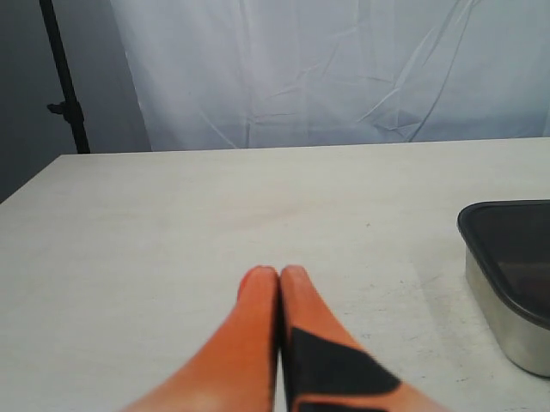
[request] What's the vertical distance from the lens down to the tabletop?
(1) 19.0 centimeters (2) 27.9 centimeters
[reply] 2
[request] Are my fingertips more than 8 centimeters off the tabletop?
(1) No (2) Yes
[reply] 2
